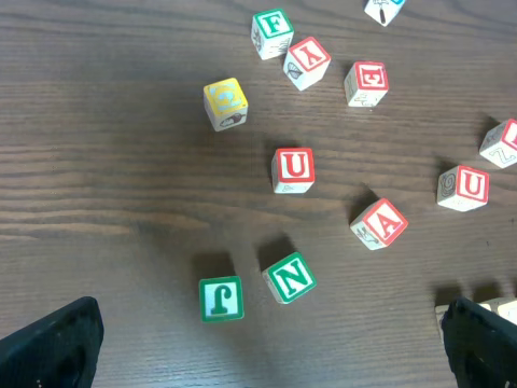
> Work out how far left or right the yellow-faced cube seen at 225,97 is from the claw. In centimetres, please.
Close to 3.7 cm left.
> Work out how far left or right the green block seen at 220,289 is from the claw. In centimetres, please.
Close to 3.5 cm left.
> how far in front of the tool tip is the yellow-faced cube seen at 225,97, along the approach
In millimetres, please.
231 mm forward.
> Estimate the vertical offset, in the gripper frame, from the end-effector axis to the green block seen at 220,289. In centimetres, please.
It's 10.0 cm down.
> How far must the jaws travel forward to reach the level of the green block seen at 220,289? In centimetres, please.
I'd say 12.6 cm.
